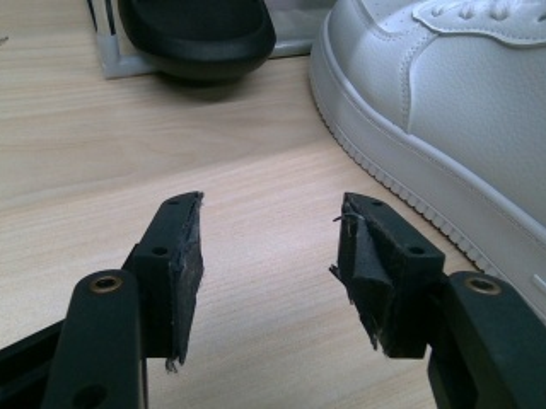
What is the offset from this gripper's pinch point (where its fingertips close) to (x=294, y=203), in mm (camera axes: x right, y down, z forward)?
(10, -8, 66)

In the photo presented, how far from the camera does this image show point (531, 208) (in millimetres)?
142

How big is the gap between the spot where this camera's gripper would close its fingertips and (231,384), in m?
0.06

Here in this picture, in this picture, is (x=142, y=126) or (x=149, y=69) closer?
(x=142, y=126)

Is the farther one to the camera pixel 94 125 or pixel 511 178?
pixel 94 125

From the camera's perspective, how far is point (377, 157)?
19.3cm

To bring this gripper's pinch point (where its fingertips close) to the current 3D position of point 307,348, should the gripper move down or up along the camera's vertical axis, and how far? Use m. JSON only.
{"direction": "down", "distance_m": 0.045}

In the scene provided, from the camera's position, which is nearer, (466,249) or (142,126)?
(466,249)

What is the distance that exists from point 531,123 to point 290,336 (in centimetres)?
11.5

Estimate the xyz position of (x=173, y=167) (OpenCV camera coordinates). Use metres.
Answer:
(-0.051, -0.019, 0.184)

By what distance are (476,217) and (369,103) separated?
7.4 centimetres

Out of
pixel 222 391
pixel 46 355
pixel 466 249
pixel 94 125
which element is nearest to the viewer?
pixel 46 355

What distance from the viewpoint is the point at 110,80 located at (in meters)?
0.22

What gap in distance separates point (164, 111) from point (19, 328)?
0.445 ft

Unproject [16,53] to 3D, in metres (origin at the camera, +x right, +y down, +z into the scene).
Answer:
(-0.170, -0.101, 0.230)

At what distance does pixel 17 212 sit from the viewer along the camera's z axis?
0.499ft

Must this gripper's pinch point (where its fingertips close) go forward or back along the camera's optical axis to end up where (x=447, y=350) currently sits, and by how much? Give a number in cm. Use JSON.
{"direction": "back", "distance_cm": 4.1}

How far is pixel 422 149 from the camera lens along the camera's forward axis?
0.568 ft

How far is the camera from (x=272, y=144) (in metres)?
0.21

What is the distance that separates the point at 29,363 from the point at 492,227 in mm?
162

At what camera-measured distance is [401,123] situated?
179 mm

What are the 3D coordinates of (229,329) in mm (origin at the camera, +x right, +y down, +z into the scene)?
(-16, 46, 135)

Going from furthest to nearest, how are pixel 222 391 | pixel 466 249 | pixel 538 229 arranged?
pixel 466 249 > pixel 538 229 > pixel 222 391

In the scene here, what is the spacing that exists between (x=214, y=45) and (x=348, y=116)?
8.2 centimetres

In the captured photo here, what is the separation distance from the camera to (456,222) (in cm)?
17.0

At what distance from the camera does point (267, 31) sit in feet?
0.72

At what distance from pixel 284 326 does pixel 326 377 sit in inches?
0.88
